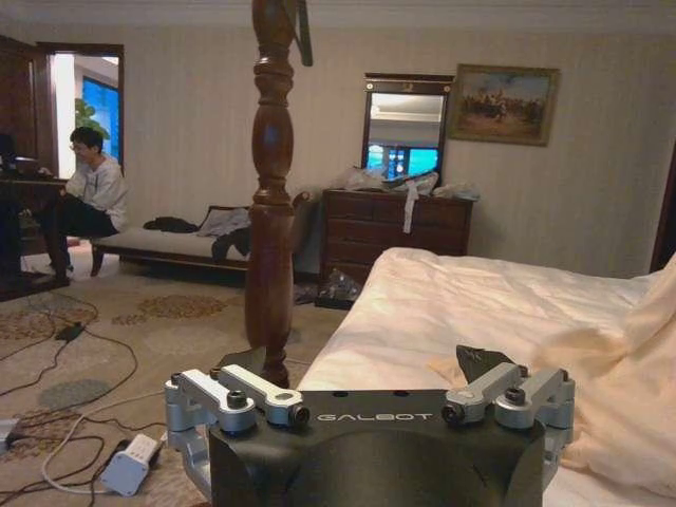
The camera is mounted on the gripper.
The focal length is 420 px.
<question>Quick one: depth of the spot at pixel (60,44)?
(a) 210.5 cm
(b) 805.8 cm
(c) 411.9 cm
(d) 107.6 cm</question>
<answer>(c)</answer>
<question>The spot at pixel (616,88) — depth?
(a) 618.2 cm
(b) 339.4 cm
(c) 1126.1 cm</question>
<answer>(b)</answer>
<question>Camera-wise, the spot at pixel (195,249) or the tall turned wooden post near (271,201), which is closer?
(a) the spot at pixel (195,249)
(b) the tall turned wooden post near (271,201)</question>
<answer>(b)</answer>
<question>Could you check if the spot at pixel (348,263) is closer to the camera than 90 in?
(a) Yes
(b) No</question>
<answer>(b)</answer>
